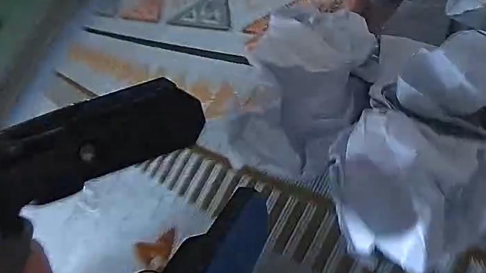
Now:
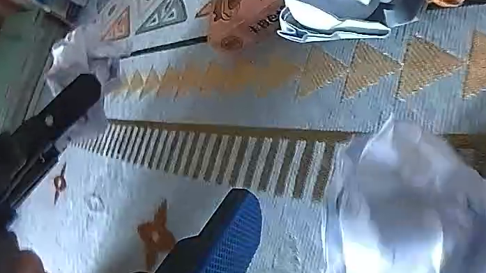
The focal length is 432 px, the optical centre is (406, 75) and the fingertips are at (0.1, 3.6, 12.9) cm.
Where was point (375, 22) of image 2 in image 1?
[474, 123]
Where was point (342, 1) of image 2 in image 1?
[455, 97]
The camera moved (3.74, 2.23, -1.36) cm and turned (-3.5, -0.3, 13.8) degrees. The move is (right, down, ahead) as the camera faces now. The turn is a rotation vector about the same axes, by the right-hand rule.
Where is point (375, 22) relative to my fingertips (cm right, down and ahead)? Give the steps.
In image 1: (474, 123)
Lens distortion: small
Corrected for the turn = (474, 123) rotated by (3.5, 0.3, -13.8) degrees = (482, 79)
Parallax in x = 482 - 375 = 107 px
Pixels from centre = 482 - 406 = 76 px
Depth = (focal length * move right - pixels from centre * move ahead) / parallax = (432 * 3.74 - 76 * (-1.36)) / 107 = (1615.68 - (-103.36)) / 107 = 1719.04 / 107 = 16.1 cm
Right of the camera = (x - centre x) * depth / focal length = (375 - 406) * 16.1 / 432 = -1.2 cm
Down from the camera = (y - centre y) * depth / focal length = (22 - 75) * 16.1 / 432 = -2.0 cm
Offset = (right, down, depth) - fingertips = (-1.2, -2.0, 16.1) - (0.1, 3.6, 12.9) = (-1.3, -5.6, 3.2) cm
Between the fingers? no
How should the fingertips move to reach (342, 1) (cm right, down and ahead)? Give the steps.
In image 1: (455, 97)
Lens distortion: small
Corrected for the turn = (455, 97) rotated by (3.5, 0.3, -13.8) degrees = (458, 58)
Parallax in x = 458 - 342 = 116 px
Pixels from centre = 458 - 406 = 52 px
Depth = (focal length * move right - pixels from centre * move ahead) / parallax = (432 * 3.74 - 52 * (-1.36)) / 116 = (1615.68 - (-70.72)) / 116 = 1686.4 / 116 = 14.5 cm
Right of the camera = (x - centre x) * depth / focal length = (342 - 406) * 14.5 / 432 = -2.1 cm
Down from the camera = (y - centre y) * depth / focal length = (1 - 75) * 14.5 / 432 = -2.5 cm
Offset = (right, down, depth) - fingertips = (-2.1, -2.5, 14.5) - (0.1, 3.6, 12.9) = (-2.2, -6.1, 1.6) cm
Between the fingers? no
